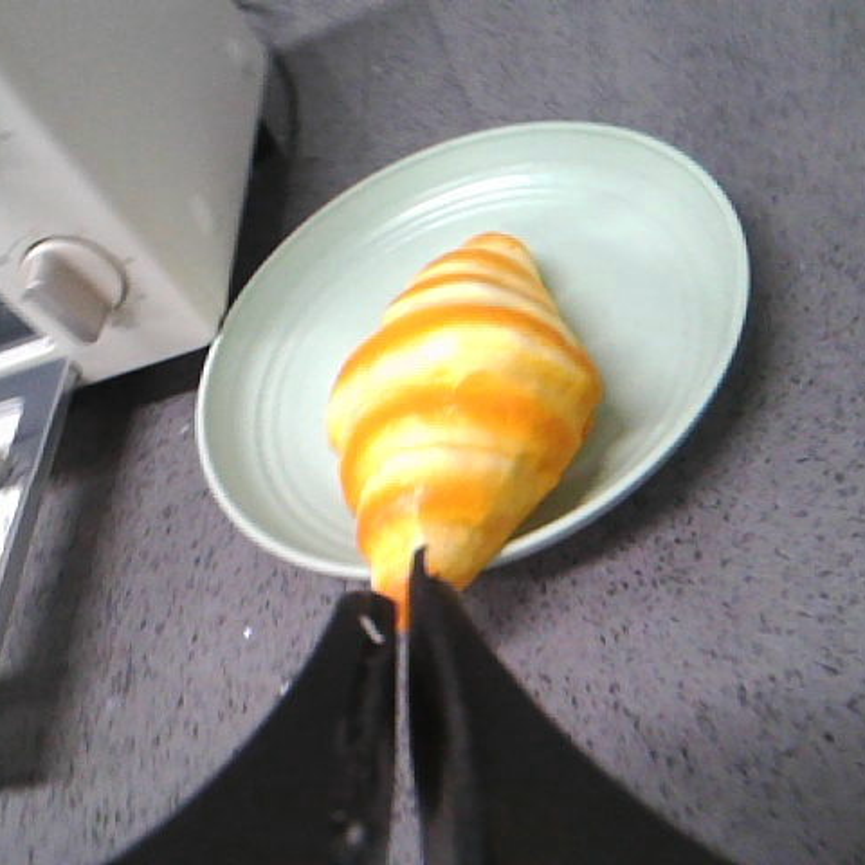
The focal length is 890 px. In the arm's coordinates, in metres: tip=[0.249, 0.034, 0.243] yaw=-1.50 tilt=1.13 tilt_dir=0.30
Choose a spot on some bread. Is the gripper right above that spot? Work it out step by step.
Bread: at (462, 402)
Spot straight below the gripper: (403, 655)
Gap right in the image ≈ -0.012 m, ignoring height (the point only appears right of the landing spot because of the viewpoint)
Gap up in the image ≈ 0.104 m
Image right, in the arm's axes = (cos(yaw), sin(yaw)) = (cos(-1.50), sin(-1.50)) = (0.071, -0.997)
Image up, in the arm's axes = (-sin(yaw), cos(yaw)) = (0.997, 0.071)
Move = gap right * image right + gap up * image up = -0.012 * (0.071, -0.997) + 0.104 * (0.997, 0.071) = (0.103, 0.019) m
Target = tip + move = (0.249, 0.034) + (0.103, 0.019) = (0.352, 0.053) m
Distance to move = sqrt(0.103^2 + 0.019^2) = 0.105 m
Lined up (within 0.02 m)? 0.105 >= 0.02, so no
